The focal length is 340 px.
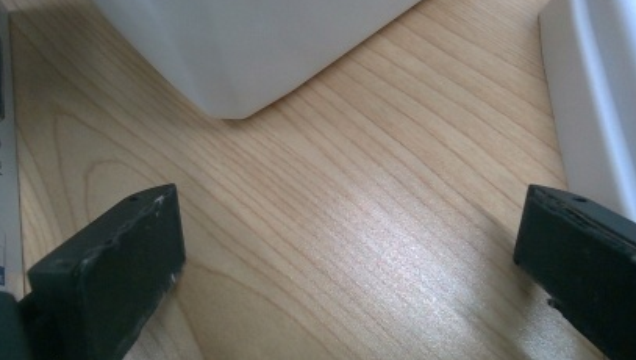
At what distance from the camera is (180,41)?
7.2cm

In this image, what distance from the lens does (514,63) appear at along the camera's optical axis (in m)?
0.13

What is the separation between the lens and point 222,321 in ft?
0.30

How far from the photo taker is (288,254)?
98mm

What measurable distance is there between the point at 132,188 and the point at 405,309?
90 mm

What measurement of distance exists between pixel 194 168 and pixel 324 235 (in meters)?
0.05

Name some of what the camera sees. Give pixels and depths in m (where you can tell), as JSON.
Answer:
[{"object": "storage box", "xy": [238, 43], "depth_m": 0.079}, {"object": "carton", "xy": [0, 146]}]

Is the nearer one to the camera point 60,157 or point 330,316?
point 330,316

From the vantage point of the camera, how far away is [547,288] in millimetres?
75

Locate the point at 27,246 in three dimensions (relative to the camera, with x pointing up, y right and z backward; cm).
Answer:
(-2.0, -8.6, -10.0)

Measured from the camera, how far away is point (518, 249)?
0.293 feet

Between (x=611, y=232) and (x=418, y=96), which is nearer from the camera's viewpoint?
(x=611, y=232)

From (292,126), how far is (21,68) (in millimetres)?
110

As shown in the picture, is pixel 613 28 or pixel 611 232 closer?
pixel 611 232

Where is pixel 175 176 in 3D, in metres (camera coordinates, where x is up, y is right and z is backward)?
(0.001, -0.046, -0.109)

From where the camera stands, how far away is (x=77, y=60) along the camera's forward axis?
132 mm

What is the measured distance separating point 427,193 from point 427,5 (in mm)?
88

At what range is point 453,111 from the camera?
0.12 meters
